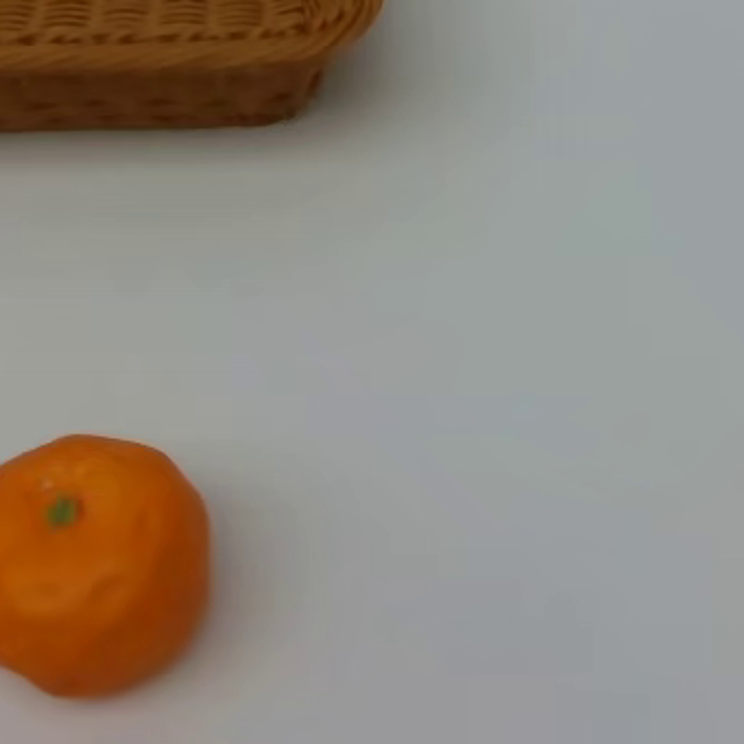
<question>quick check: the orange at [84, 564] left or right of the tool tip
Reply in plain English.</question>
<answer>For alignment with the orange at [84, 564], the direction of travel is left.</answer>
<question>How far away from the viewer does the orange at [84, 564] sit? Reply in plain English.</question>
<answer>The z-distance from the camera to the orange at [84, 564] is 35.6 centimeters.</answer>
